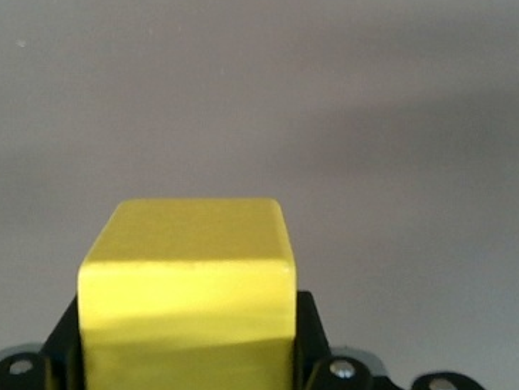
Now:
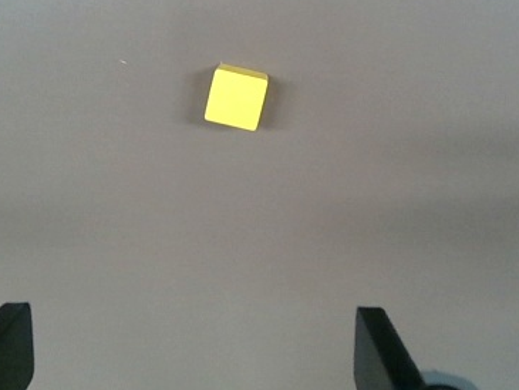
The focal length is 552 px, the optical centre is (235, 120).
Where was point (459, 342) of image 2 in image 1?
[465, 324]
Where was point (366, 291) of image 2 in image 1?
[355, 283]
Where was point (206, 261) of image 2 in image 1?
hidden
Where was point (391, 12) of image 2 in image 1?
out of view
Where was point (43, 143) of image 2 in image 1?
out of view
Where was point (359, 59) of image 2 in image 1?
[326, 9]
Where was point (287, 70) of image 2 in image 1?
[236, 32]
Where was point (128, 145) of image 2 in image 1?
[45, 148]
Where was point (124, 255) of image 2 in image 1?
[61, 278]
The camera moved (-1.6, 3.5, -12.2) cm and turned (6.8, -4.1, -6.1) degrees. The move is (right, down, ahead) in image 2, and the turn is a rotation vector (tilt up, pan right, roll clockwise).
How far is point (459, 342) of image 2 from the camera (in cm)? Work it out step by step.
Same point in image 1: (465, 324)
Lens distortion: small
With the camera's turn undone = (465, 324) rotated by (-6.8, 4.1, 6.1) degrees = (499, 439)
Shift in y = 439 - 342 = 97 px
Pixels from centre = 439 - 120 = 319 px
Depth = (focal length · move down - pixels from centre · move ahead) / shift = (552 · 3.5 - 319 · (-12.2)) / 97 = (1932 - (-3891.8)) / 97 = 5823.8 / 97 = 60.0 cm
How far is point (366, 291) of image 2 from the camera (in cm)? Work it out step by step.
Same point in image 1: (355, 283)
Lens distortion: small
With the camera's turn undone = (355, 283) rotated by (-6.8, 4.1, 6.1) degrees = (381, 376)
Shift in y = 376 - 291 = 85 px
Pixels from centre = 376 - 120 = 256 px
Depth = (focal length · move down - pixels from centre · move ahead) / shift = (552 · 3.5 - 256 · (-12.2)) / 85 = (1932 - (-3123.2)) / 85 = 5055.2 / 85 = 59.5 cm
